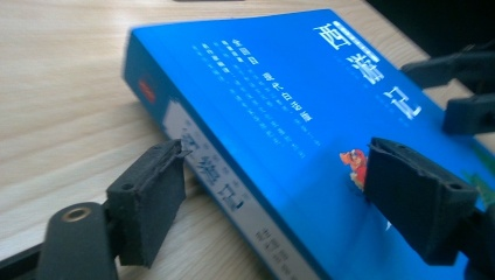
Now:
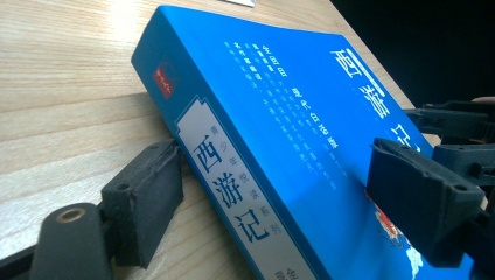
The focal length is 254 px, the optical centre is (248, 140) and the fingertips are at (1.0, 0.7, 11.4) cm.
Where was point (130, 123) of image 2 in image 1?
[132, 125]
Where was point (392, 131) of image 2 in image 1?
[386, 94]
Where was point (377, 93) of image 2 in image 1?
[369, 60]
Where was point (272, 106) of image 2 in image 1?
[239, 94]
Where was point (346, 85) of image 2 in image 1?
[330, 59]
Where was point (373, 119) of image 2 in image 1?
[361, 87]
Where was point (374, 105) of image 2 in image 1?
[364, 72]
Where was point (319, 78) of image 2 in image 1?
[297, 58]
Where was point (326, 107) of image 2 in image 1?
[303, 86]
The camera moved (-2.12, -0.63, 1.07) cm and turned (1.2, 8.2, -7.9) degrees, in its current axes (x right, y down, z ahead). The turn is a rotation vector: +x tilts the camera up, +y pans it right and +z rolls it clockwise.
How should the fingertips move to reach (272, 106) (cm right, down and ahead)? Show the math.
Match in image 1: (239, 94)
Lens distortion: small
Without the rotation = (239, 94) rotated by (-1.2, -8.2, 7.9) degrees = (209, 96)
Parallax in x = 209 - 272 = -63 px
Pixels from centre = 209 - 248 = -39 px
Depth = (focal length * move right - pixels from centre * move ahead) / parallax = (254 * (-2.12) - (-39) * 1.07) / (-63) = (-538.48 - (-41.73)) / (-63) = -496.75 / (-63) = 7.9 cm
Right of the camera = (x - centre x) * depth / focal length = (272 - 248) * 7.9 / 254 = 0.7 cm
Down from the camera = (y - centre y) * depth / focal length = (106 - 140) * 7.9 / 254 = -1.1 cm
From the fingertips = (right, down, depth) - fingertips = (0.7, -1.1, 7.9) - (1.0, 0.7, 11.4) = (-0.3, -1.8, -3.5) cm
Between the fingers? no
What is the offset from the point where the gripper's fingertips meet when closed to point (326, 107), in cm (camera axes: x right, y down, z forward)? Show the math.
Match in image 1: (303, 86)
Lens distortion: small
Without the rotation = (303, 86) rotated by (-1.2, -8.2, 7.9) degrees = (272, 98)
Parallax in x = 272 - 326 = -54 px
Pixels from centre = 272 - 248 = 24 px
Depth = (focal length * move right - pixels from centre * move ahead) / parallax = (254 * (-2.12) - 24 * 1.07) / (-54) = (-538.48 - 25.68) / (-54) = -564.16 / (-54) = 10.4 cm
Right of the camera = (x - centre x) * depth / focal length = (326 - 248) * 10.4 / 254 = 3.2 cm
Down from the camera = (y - centre y) * depth / focal length = (107 - 140) * 10.4 / 254 = -1.4 cm
From the fingertips = (right, down, depth) - fingertips = (3.2, -1.4, 10.4) - (1.0, 0.7, 11.4) = (2.2, -2.1, -1.0) cm
Between the fingers? no
